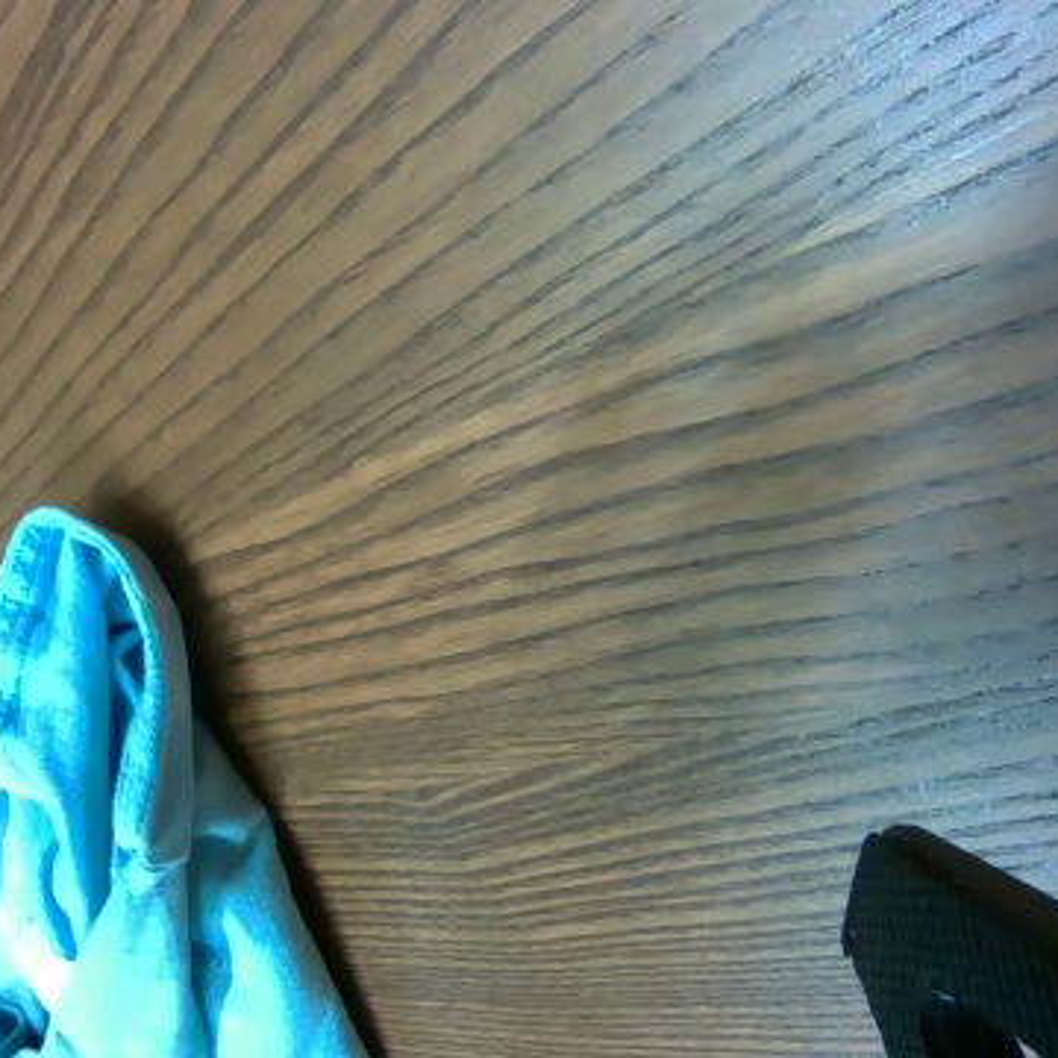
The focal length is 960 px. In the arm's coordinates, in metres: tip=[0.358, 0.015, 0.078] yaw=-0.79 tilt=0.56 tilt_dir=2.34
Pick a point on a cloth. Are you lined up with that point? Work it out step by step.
Cloth: at (136, 941)
Spot straight below the gripper: (682, 552)
Offset right in the image ~ -0.107 m
Offset up in the image ~ -0.116 m
Image right, in the arm's axes = (cos(yaw), sin(yaw)) = (cos(-0.79), sin(-0.79)) = (0.704, -0.710)
Image up, in the arm's axes = (-sin(yaw), cos(yaw)) = (0.710, 0.704)
Move = offset right * image right + offset up * image up = -0.107 * (0.704, -0.710) + (-0.116) * (0.710, 0.704) = (-0.158, -0.006) m
Goal = tip + move = (0.358, 0.015) + (-0.158, -0.006) = (0.200, 0.009) m
Length of the move = sqrt((-0.158)**2 + (-0.006)**2) = 0.158 m
Lined up (within 0.02 m)? 0.158 >= 0.02, so no
